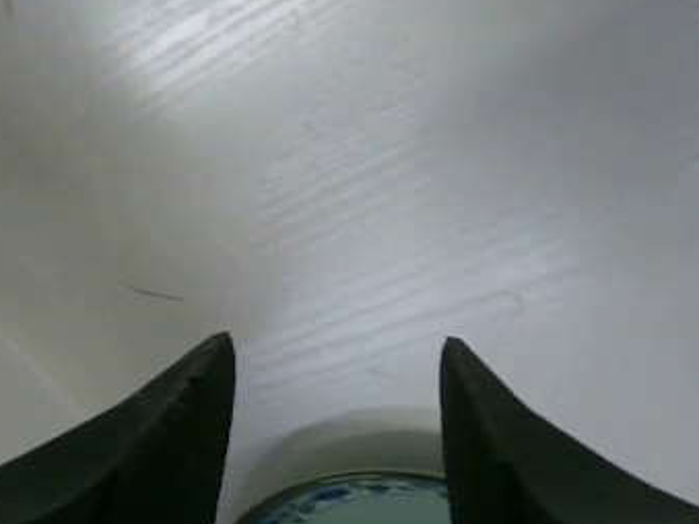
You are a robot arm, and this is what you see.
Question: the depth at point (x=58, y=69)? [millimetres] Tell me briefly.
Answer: 231 mm.

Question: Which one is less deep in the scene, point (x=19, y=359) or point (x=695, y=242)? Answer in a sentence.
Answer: Point (x=695, y=242) is closest.

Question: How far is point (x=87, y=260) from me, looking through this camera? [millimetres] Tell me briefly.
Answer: Close to 260 mm.

